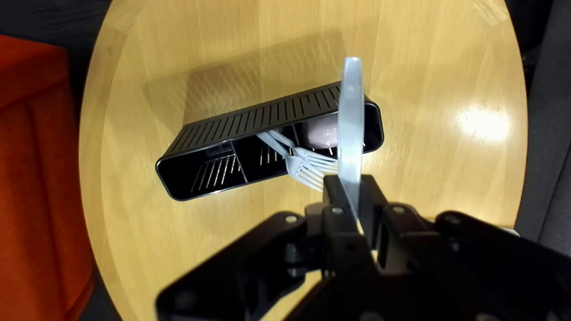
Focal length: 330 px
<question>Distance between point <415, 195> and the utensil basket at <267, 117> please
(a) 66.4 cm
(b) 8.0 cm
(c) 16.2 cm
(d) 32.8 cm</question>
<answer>d</answer>
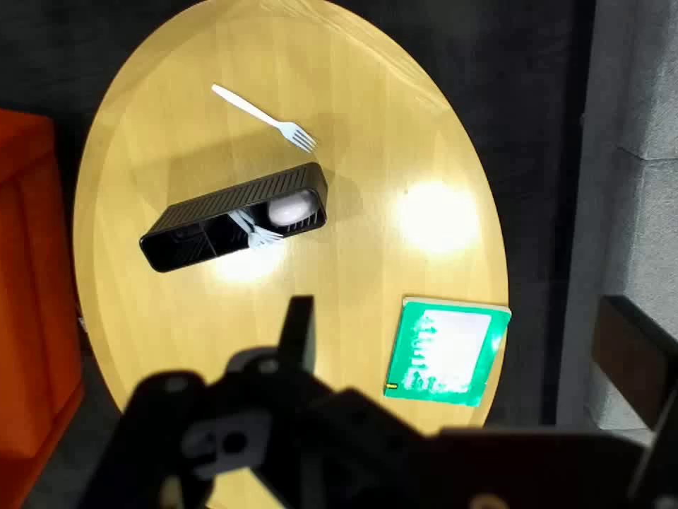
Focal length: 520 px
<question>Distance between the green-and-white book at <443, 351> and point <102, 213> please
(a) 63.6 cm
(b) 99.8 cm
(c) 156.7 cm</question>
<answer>a</answer>
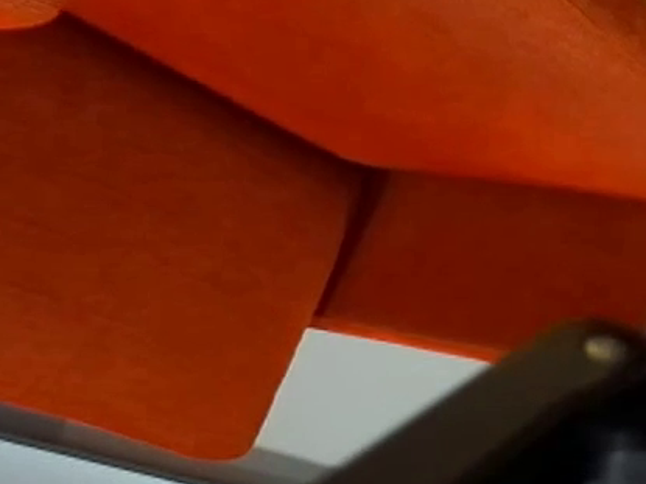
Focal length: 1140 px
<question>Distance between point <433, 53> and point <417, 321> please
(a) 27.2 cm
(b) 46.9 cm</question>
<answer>b</answer>
